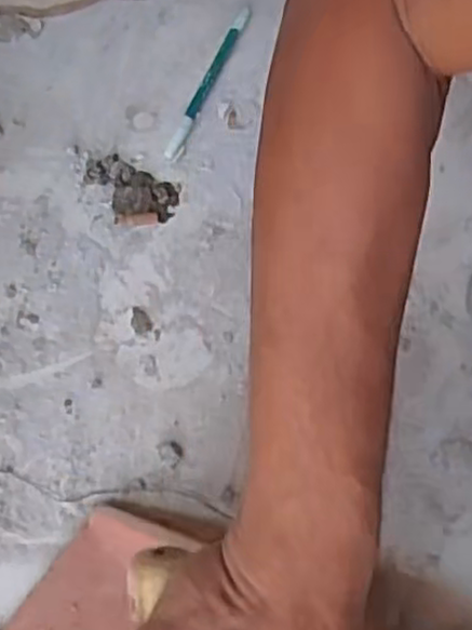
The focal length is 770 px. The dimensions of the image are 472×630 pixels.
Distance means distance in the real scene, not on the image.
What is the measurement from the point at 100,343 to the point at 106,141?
0.528ft

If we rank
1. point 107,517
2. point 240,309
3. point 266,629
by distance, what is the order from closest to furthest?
point 266,629 < point 107,517 < point 240,309

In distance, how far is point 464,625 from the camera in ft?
1.736

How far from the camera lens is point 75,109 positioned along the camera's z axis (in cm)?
60.0

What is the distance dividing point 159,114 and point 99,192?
0.083 meters

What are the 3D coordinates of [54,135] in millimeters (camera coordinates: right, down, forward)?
(-145, -143, 593)

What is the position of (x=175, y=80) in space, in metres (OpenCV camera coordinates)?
(-0.049, -0.192, 0.611)

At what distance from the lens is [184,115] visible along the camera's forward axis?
605 mm

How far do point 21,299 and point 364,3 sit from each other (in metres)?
0.364

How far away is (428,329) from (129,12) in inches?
13.80

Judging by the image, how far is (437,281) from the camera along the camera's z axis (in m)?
0.583

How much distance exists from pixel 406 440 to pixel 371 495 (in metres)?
0.220

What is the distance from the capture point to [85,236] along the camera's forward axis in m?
0.578

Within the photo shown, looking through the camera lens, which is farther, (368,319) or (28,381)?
(28,381)

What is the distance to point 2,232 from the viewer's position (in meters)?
0.577

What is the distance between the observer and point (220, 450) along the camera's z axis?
54.9 cm

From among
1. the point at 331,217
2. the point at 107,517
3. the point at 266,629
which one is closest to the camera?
the point at 331,217

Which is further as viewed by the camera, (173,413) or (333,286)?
(173,413)

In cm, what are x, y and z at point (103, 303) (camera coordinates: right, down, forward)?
(-9.9, -1.0, 56.8)

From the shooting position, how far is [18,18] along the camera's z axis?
0.617m

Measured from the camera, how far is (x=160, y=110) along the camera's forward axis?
608 millimetres

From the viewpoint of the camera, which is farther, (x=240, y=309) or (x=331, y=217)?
(x=240, y=309)

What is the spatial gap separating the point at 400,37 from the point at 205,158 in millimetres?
321
